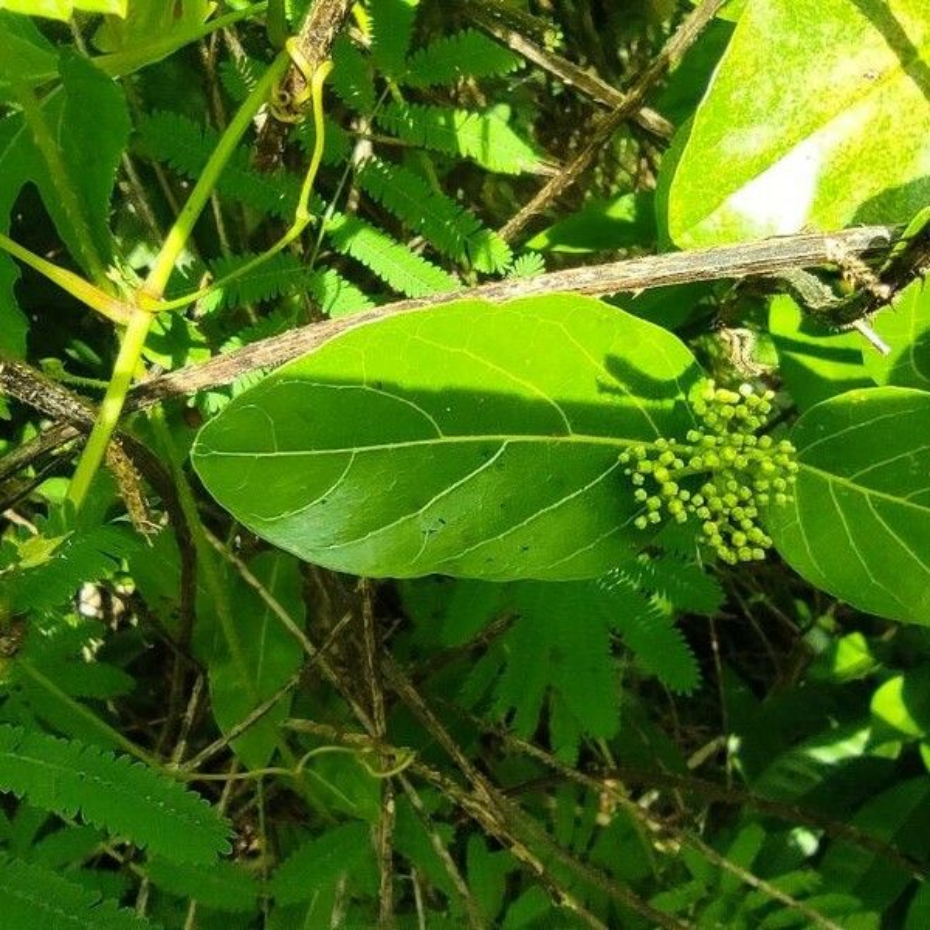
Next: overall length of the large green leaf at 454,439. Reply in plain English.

It's 9.2 cm long.

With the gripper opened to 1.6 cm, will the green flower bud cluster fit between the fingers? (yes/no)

no

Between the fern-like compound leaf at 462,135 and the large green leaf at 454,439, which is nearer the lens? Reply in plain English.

The large green leaf, by the look of it.

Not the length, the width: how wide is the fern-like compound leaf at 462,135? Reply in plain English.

Looks like 1.1 cm.

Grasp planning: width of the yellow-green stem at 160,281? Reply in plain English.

I'd put it at 0.4 cm.

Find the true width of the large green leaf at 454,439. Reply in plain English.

About 5.1 cm.

